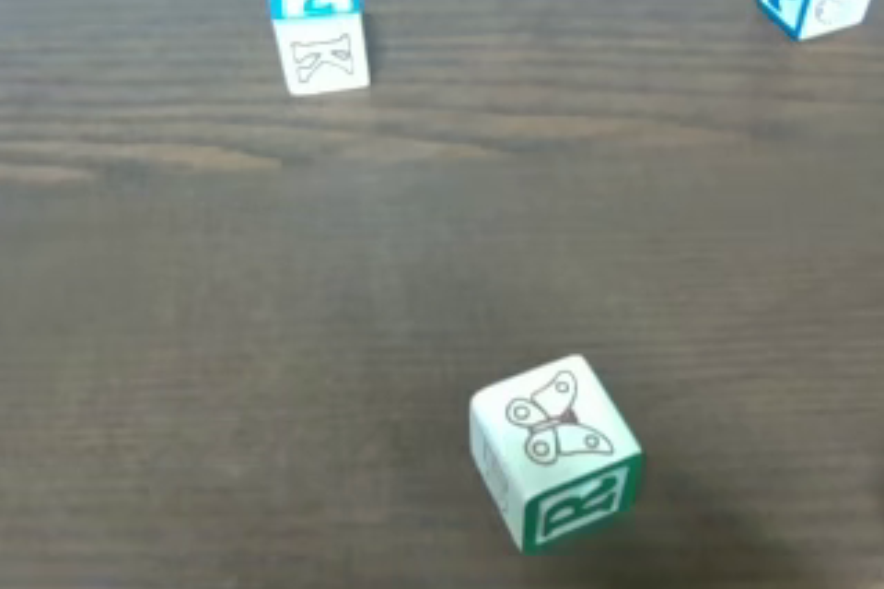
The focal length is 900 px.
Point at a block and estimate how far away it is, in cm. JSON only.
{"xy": [553, 443], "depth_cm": 20.0}
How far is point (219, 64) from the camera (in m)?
0.331
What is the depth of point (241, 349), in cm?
25.3
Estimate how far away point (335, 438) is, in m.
0.235
